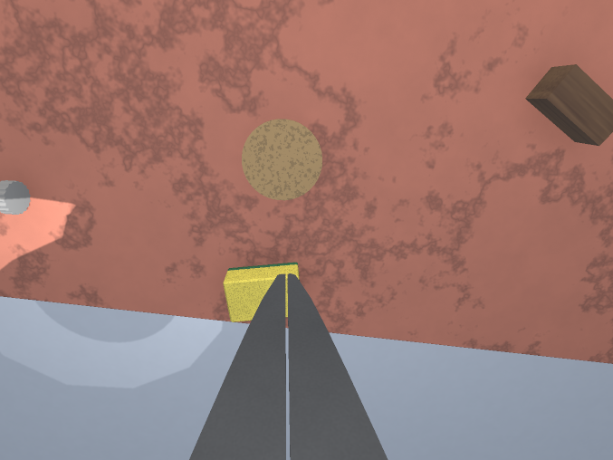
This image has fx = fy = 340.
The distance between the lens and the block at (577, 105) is 356 millimetres.
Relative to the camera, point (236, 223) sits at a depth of 423 millimetres.
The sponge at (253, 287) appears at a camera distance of 414 millimetres.
